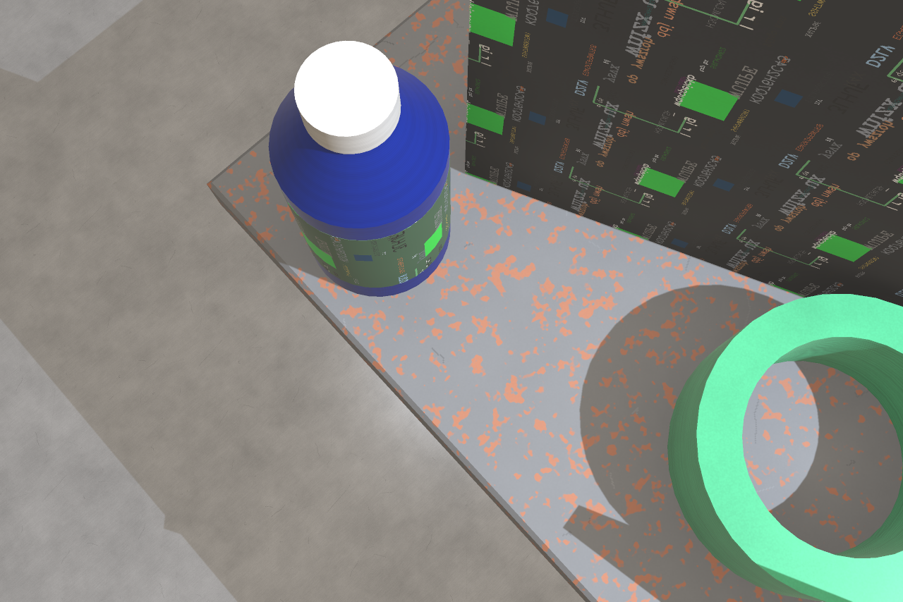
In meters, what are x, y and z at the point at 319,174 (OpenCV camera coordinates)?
(-0.041, -0.039, 0.304)

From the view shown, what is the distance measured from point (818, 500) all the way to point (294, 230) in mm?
234

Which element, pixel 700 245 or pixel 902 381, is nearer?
pixel 902 381

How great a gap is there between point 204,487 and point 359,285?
71.2 centimetres

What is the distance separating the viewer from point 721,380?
0.346m

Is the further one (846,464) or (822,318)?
(846,464)

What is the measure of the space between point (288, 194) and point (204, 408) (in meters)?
0.780

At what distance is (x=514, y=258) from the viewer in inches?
16.03

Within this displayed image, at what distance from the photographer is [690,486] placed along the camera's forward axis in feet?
1.173

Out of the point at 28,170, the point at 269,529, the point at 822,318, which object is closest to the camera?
the point at 822,318

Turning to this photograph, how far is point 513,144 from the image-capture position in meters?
0.368

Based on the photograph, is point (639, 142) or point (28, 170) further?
point (28, 170)

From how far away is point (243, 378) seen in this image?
3.483 ft

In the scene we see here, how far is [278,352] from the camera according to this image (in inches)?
42.05

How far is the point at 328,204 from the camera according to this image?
0.311m

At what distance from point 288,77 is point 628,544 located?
34.67 inches

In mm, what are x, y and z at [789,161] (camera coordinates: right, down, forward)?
(103, -42, 301)

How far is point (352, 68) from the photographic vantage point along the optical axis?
0.286 metres

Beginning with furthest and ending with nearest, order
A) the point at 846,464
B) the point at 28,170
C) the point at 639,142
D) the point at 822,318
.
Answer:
1. the point at 28,170
2. the point at 846,464
3. the point at 822,318
4. the point at 639,142

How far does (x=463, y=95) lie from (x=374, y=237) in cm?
12.2

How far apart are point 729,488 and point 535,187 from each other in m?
0.140

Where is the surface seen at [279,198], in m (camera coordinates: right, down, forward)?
(-0.072, -0.043, 0.413)

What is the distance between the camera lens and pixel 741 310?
1.318 ft
